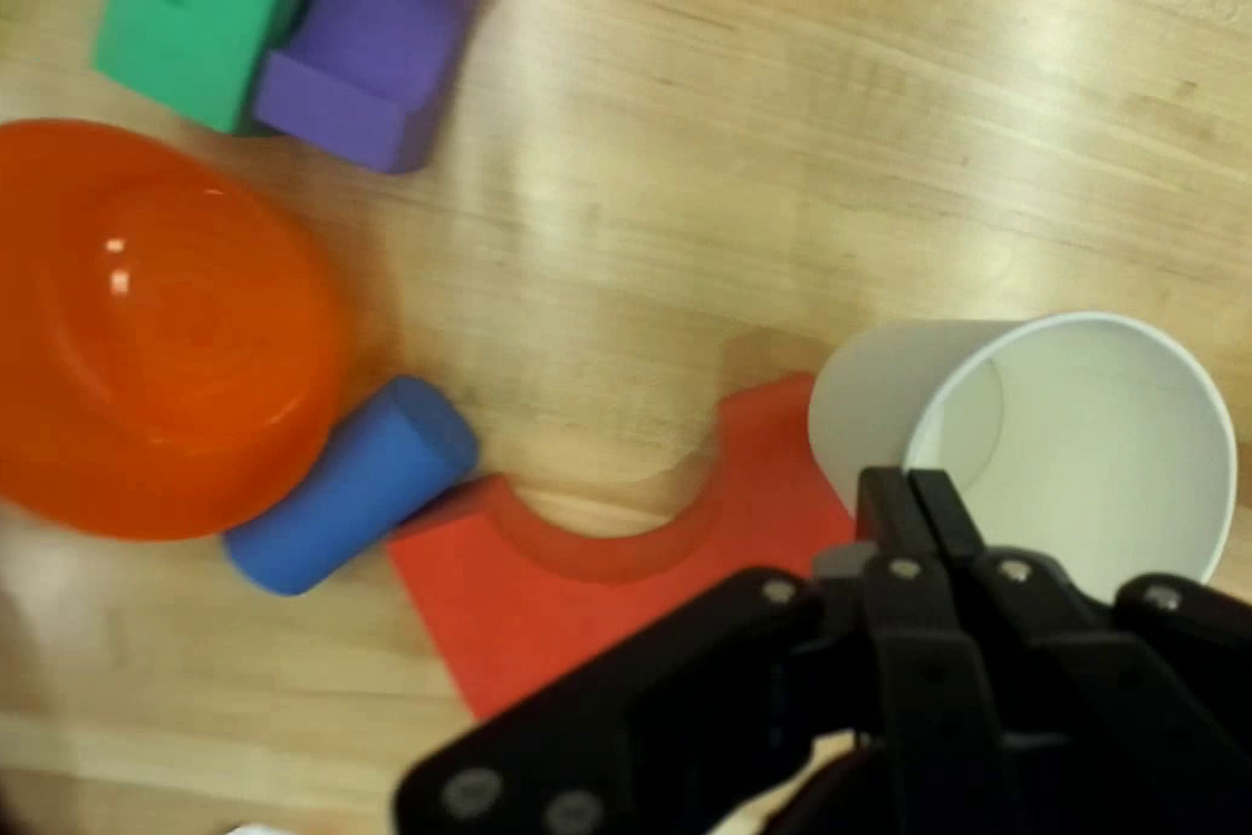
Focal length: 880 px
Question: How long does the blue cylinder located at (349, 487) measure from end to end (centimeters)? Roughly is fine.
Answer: ~8 cm.

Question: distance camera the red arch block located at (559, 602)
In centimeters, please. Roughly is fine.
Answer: ~29 cm.

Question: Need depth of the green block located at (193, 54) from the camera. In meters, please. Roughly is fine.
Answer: ~0.23 m.

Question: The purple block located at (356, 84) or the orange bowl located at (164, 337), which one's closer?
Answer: The purple block.

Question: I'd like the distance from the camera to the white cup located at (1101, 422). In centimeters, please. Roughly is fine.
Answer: ~22 cm.

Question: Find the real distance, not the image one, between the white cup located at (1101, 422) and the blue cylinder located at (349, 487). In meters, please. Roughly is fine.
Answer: ~0.22 m.

